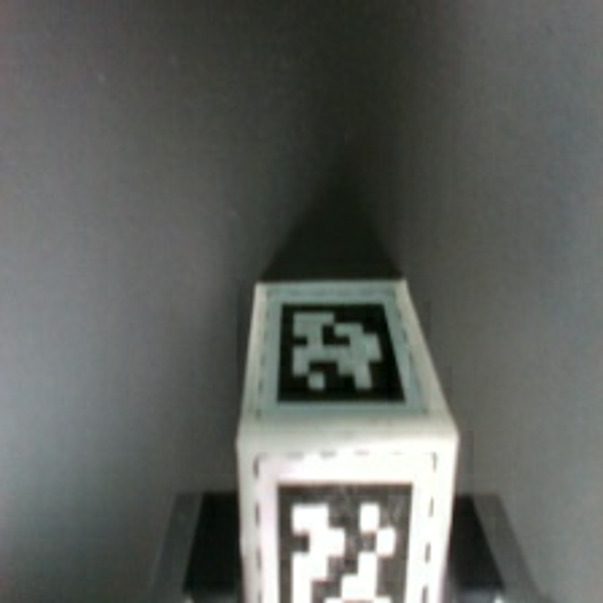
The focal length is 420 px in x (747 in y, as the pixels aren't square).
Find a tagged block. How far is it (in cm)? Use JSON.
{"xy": [348, 440], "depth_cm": 5.9}
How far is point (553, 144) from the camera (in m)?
0.08
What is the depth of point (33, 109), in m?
0.08
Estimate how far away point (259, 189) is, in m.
0.08
